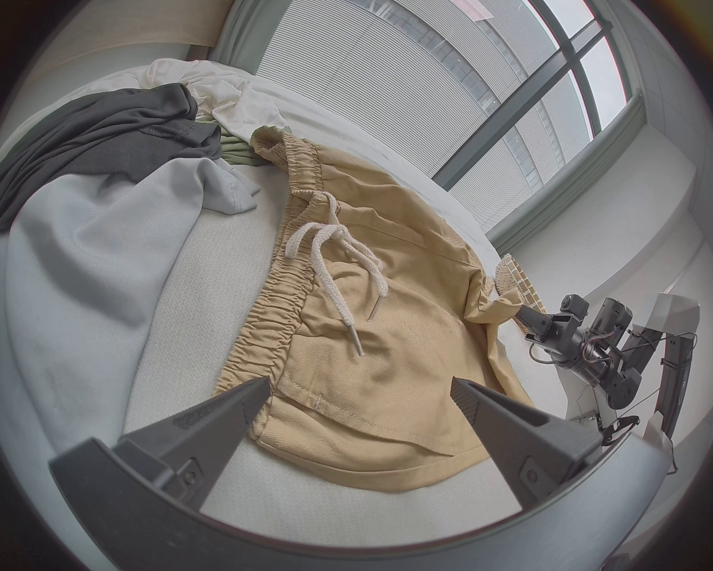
Q: Tell me the distance from the viewpoint to point [456, 154]. In cm, please. Roughly is fine. Don't use digits.
A: one hundred ten centimetres
Q: What's the 3D distance point [501, 427] to point [456, 154] in cm? Roughly is fine. Don't use digits.
A: one hundred fifty-seven centimetres
Q: Let me know the depth of point [501, 427]. In cm, please. Roughly is fine. Don't use digits.
A: five centimetres
